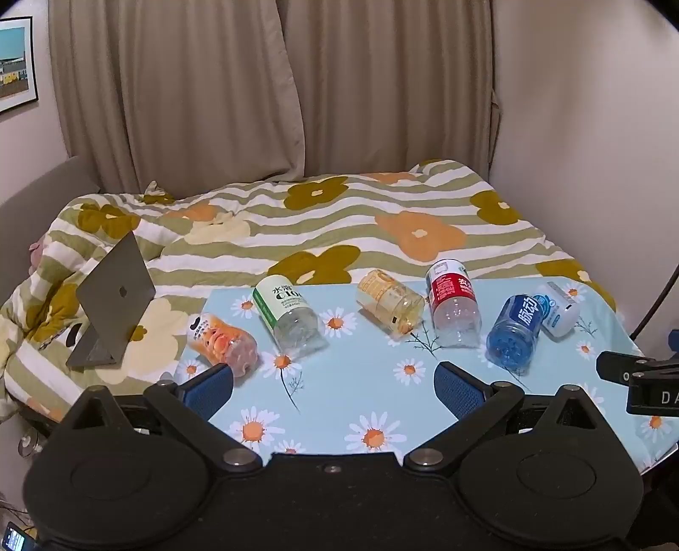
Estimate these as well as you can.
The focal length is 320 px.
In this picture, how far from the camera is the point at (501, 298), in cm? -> 45.8 centimeters
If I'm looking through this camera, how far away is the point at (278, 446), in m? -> 0.306 meters
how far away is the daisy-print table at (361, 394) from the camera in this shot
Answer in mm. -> 352 millimeters
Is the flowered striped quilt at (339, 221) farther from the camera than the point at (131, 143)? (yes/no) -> no
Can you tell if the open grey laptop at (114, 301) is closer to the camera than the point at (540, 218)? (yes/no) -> yes
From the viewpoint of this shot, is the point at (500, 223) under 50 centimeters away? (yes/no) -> no
